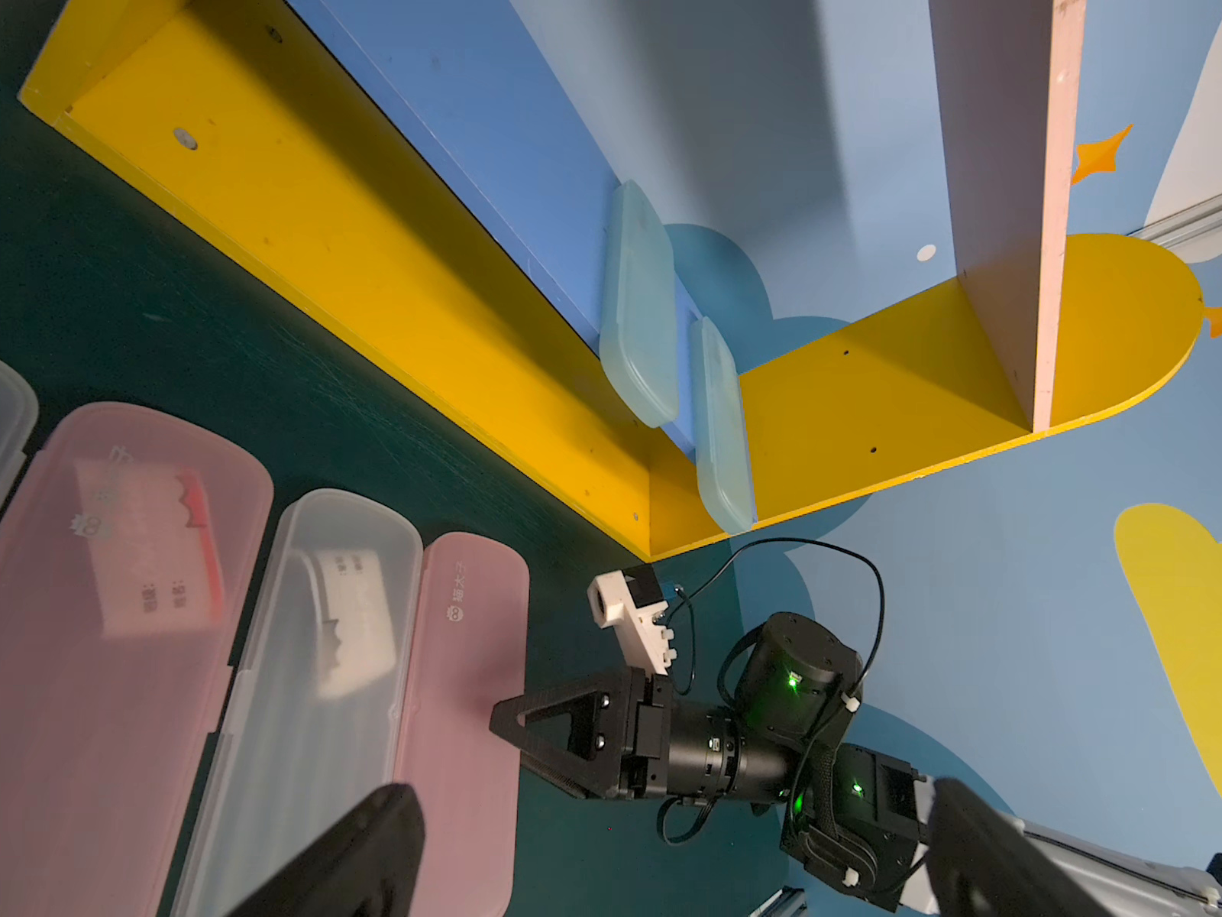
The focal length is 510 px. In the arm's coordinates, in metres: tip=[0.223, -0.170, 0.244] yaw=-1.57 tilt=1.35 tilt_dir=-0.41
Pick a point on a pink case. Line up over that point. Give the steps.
Pink case: pixel (97, 616)
Where the gripper would land: (136, 851)
Gap right in the picture ≈ -0.046 m
Gap up in the picture ≈ 0.067 m
Picture right, in the arm's axes = (cos(yaw), sin(yaw)) = (cos(-1.57), sin(-1.57)) = (0.001, -1.000)
Picture up, in the arm's axes = (-sin(yaw), cos(yaw)) = (1.000, 0.001)
Move = gap right × picture right + gap up × picture up = -0.046 × (0.001, -1.000) + 0.067 × (1.000, 0.001) = (0.067, 0.046) m
New position = tip + move = (0.223, -0.170) + (0.067, 0.046) = (0.290, -0.124) m
Length of the move = √(0.067² + 0.046²) = 0.081 m
Lined up already (within 0.02 m)? 0.081 ≥ 0.02, so no
